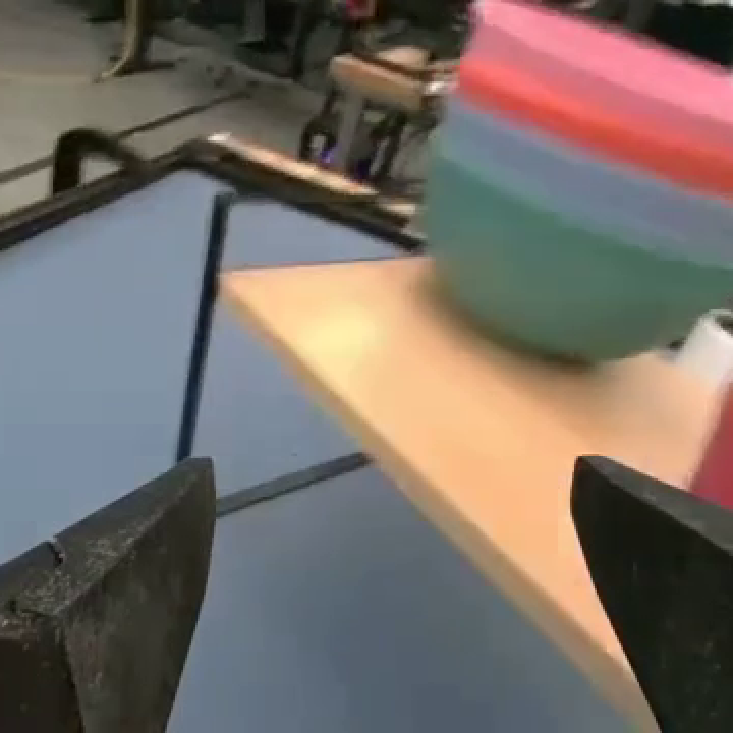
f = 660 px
[INFO] end effector lateral offset to the teal bowl near (589, 296): 8.5 centimetres to the right.
[INFO] forward fingertip travel left to the teal bowl near (589, 296): 14.8 centimetres.
